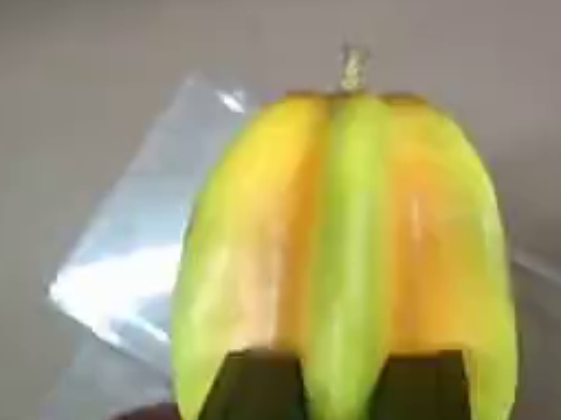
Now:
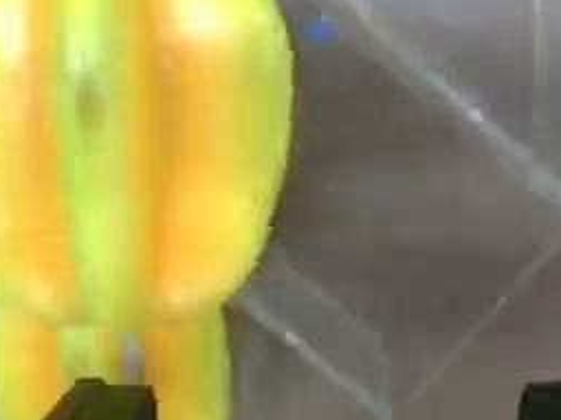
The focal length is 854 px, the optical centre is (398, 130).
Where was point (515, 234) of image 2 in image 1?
out of view
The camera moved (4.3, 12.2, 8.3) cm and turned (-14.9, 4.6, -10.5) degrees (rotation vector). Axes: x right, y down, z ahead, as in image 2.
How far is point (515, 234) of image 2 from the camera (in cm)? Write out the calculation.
In image 1: out of view, so can't triangulate
Depth by eye ≈ 32.6 cm
